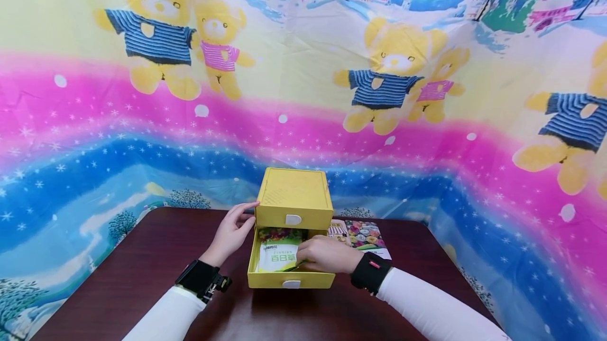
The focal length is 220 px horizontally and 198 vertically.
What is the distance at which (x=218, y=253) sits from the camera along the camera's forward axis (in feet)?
1.446

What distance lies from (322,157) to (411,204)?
41.4 cm

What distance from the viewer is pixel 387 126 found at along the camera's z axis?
68.3 centimetres

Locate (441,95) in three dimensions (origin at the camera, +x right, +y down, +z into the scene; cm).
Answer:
(41.1, -25.0, 66.4)

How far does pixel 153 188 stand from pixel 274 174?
44.4cm

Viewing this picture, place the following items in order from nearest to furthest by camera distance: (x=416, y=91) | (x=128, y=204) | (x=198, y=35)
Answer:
(x=198, y=35) → (x=416, y=91) → (x=128, y=204)

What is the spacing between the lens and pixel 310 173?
26.83 inches

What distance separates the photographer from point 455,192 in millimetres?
756

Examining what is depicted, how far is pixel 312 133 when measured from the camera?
27.30 inches

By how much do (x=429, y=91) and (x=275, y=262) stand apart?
26.40 inches

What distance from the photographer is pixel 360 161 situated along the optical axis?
76.9 centimetres

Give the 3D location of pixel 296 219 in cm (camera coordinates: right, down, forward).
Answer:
(-1.7, 13.0, 53.9)

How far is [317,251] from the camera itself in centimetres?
47.1

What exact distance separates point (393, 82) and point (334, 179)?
0.370 metres

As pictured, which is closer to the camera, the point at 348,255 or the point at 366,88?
the point at 348,255

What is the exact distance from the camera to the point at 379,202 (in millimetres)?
846

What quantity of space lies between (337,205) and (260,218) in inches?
14.78

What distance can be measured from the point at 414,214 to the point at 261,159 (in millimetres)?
653

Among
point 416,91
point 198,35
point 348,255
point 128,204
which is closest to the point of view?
point 348,255

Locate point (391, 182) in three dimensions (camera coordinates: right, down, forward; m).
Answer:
(0.316, 0.048, 0.806)

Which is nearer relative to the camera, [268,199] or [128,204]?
[268,199]

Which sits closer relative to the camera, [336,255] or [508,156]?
[336,255]

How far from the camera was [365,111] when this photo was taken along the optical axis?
0.638m
